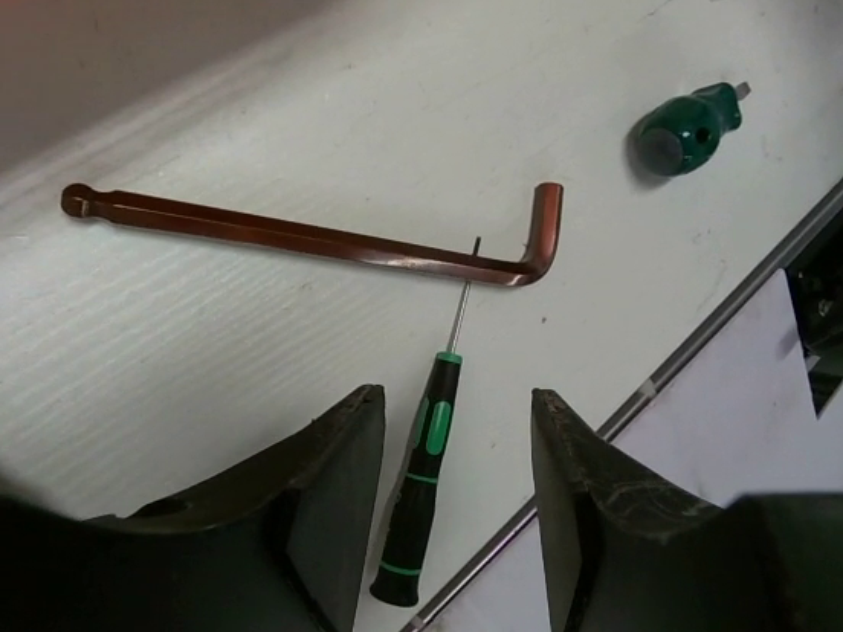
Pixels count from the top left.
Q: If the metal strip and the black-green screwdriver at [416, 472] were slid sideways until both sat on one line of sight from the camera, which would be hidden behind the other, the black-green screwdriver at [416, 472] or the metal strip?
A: the metal strip
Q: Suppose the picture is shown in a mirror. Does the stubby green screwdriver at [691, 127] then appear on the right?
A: no
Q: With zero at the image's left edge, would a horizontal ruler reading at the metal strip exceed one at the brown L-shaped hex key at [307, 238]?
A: yes
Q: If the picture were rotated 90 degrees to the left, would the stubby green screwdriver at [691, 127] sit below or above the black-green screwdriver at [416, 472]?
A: above
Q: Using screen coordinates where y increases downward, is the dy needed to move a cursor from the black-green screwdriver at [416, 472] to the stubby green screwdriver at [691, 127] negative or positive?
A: negative
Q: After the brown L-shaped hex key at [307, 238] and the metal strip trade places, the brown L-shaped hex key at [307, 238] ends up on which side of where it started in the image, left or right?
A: right
